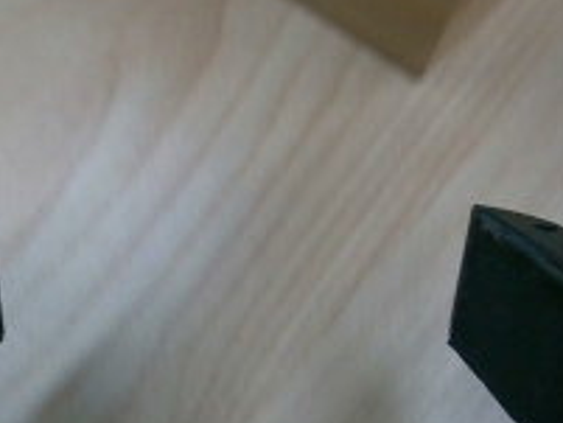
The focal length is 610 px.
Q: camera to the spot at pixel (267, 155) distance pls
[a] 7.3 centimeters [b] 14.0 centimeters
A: [b] 14.0 centimeters
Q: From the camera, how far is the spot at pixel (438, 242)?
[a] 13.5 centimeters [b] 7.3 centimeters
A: [a] 13.5 centimeters
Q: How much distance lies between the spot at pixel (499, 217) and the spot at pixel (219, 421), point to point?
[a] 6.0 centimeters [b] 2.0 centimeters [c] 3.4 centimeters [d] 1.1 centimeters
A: [a] 6.0 centimeters
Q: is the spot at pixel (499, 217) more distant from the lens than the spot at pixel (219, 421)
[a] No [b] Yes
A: [a] No
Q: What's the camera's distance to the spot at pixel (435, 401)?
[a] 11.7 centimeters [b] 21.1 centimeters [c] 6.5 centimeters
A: [a] 11.7 centimeters
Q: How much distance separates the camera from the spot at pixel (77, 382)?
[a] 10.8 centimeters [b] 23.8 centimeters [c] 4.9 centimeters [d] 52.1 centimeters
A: [a] 10.8 centimeters
